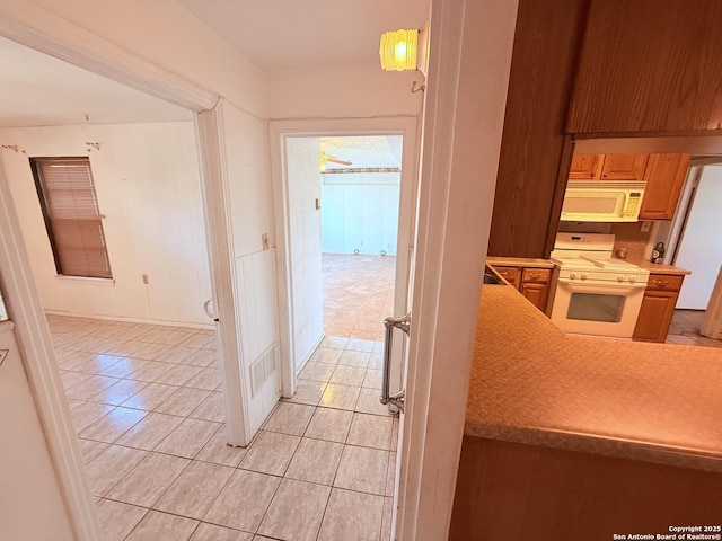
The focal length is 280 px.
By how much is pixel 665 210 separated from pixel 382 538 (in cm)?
376

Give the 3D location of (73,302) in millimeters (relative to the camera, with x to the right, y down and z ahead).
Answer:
(-3701, 414, 3621)

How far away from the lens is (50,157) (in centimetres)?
321

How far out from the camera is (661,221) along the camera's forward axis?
299 cm

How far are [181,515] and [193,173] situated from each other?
2904mm

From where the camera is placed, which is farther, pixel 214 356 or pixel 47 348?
pixel 214 356

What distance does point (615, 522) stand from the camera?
601mm

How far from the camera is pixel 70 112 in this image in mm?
2594

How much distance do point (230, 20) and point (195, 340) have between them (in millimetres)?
2968

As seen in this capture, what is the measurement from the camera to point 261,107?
180 centimetres

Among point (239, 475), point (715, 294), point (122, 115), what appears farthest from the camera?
point (715, 294)

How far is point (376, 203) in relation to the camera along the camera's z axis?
7.93 meters

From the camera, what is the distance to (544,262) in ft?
7.38

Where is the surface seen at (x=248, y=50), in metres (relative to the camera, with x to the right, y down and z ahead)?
(-0.62, -1.22, 1.55)

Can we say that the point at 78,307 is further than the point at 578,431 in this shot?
Yes

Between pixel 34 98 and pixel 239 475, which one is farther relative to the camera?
pixel 34 98

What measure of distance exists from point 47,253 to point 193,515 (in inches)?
157

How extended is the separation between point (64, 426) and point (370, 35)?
6.82ft

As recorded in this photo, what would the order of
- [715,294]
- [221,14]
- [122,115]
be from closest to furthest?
[221,14]
[122,115]
[715,294]

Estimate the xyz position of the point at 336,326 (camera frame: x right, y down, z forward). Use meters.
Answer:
(-0.32, 0.73, 3.65)

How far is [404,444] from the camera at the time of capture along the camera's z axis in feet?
2.14

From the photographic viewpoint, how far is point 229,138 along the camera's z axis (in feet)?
4.96

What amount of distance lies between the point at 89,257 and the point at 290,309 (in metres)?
3.13
